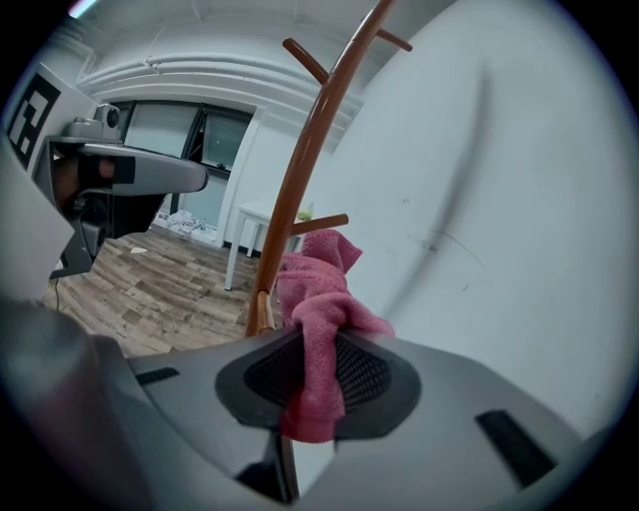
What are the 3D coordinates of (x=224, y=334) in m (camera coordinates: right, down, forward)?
(-0.636, 0.543, 0.825)

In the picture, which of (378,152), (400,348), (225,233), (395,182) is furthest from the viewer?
(225,233)

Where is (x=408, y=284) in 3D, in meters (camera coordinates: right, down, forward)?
(0.168, 0.061, 0.259)

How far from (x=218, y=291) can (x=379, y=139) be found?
5.084 ft

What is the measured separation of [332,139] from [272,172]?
859mm

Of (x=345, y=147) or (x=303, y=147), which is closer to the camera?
(x=303, y=147)

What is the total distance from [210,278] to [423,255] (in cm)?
158.6

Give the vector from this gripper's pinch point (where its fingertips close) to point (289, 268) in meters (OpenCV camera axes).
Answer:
(-0.017, -0.041, 0.007)

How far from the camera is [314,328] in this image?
0.292ft

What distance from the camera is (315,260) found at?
0.11m

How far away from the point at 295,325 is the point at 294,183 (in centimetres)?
15.6

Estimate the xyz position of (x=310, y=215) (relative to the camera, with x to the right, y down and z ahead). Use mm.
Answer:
(-104, -383, 1490)

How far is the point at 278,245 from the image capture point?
0.651 feet

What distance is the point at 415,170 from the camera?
316 mm

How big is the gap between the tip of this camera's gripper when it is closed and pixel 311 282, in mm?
32

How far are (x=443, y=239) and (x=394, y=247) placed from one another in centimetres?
11.9

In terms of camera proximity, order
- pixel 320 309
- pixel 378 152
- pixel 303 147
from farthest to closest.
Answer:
pixel 378 152 → pixel 303 147 → pixel 320 309

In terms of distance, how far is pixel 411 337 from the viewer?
0.21 m

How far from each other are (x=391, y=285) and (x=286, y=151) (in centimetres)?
193.6

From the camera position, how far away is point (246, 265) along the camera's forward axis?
171.0 centimetres

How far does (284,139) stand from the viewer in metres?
1.54

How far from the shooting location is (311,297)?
0.10m

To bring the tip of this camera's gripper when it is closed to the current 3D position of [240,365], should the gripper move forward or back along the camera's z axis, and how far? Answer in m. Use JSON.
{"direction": "back", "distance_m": 0.056}

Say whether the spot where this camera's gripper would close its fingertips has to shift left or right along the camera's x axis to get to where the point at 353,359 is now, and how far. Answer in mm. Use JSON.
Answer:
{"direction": "right", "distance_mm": 25}

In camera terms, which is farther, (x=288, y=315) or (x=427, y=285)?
(x=427, y=285)

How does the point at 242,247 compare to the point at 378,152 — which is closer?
the point at 378,152

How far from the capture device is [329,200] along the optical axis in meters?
1.02
